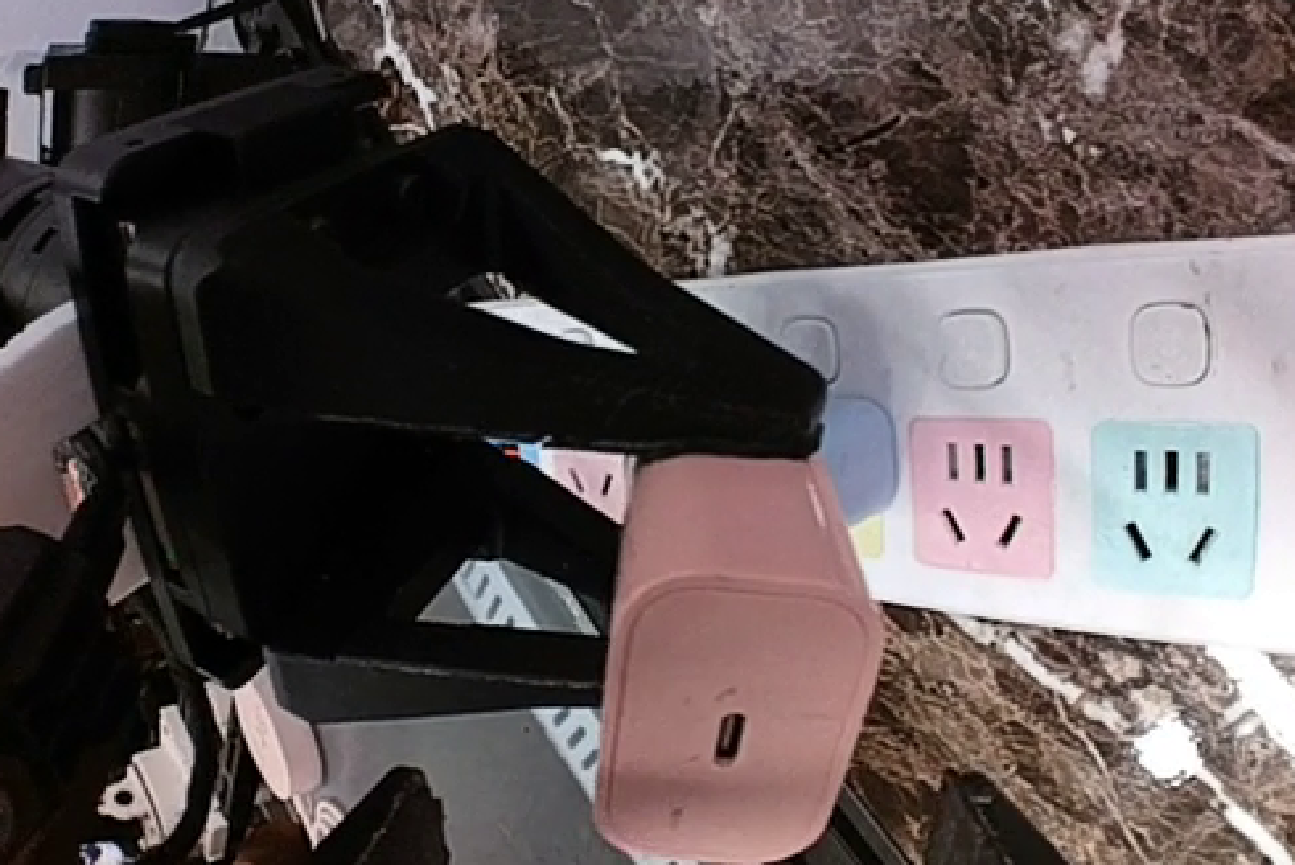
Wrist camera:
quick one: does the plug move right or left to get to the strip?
Right

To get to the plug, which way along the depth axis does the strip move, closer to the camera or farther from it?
Closer

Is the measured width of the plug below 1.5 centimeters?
No

